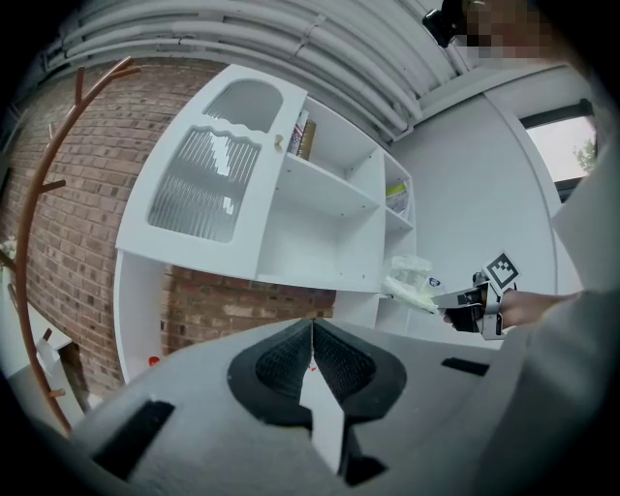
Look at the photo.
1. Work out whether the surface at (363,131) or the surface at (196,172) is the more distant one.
the surface at (363,131)
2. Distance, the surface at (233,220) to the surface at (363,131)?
about 1416 mm
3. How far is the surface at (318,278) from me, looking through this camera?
about 636 mm
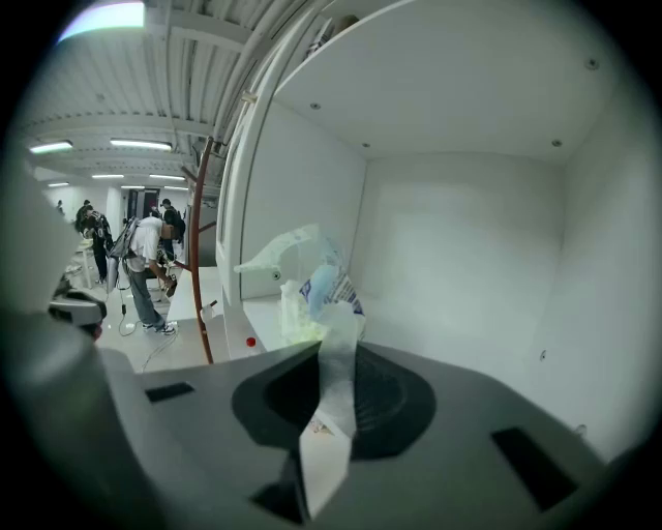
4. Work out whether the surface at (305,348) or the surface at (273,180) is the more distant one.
the surface at (273,180)
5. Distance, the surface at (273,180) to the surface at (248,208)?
about 54 mm
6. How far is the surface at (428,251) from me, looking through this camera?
about 244 mm
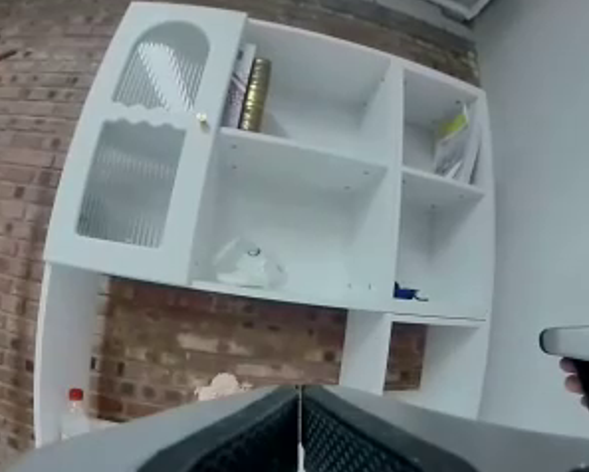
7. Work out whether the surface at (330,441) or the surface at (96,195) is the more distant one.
the surface at (96,195)
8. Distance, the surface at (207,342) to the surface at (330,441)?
about 812 mm
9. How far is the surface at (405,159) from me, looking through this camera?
about 932 mm
